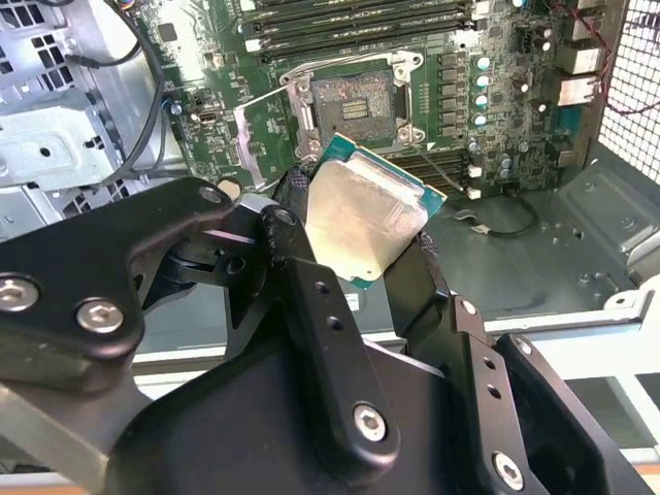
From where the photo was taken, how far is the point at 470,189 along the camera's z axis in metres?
0.33

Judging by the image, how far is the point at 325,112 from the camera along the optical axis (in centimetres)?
30.5

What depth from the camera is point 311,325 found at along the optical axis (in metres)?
0.07

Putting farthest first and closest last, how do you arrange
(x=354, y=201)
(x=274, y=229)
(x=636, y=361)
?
1. (x=636, y=361)
2. (x=354, y=201)
3. (x=274, y=229)

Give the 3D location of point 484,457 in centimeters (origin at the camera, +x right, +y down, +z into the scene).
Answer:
(2.6, 3.5, 6.6)

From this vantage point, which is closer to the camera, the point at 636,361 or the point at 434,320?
the point at 434,320

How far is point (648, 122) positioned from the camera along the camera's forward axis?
0.750ft

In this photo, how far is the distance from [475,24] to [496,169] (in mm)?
116

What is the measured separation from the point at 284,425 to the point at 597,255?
252 millimetres

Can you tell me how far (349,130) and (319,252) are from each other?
0.18 metres

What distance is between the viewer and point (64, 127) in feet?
0.78

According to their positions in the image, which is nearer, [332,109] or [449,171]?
[332,109]

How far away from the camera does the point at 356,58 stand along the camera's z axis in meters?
0.28

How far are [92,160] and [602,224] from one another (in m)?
0.32

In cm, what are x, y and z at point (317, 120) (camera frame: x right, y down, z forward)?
(-0.8, -9.5, 30.8)

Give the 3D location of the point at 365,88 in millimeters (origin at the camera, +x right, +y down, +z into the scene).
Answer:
(27, -114, 295)

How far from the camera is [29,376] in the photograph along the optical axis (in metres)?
0.06

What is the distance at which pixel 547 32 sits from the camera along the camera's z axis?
0.866ft

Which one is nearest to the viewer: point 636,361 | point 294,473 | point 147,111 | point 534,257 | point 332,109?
point 294,473

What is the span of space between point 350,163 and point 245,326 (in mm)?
63

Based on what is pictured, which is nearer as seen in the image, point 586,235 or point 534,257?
point 586,235

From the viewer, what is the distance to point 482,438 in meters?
0.07

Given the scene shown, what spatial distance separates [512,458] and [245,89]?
0.29 metres
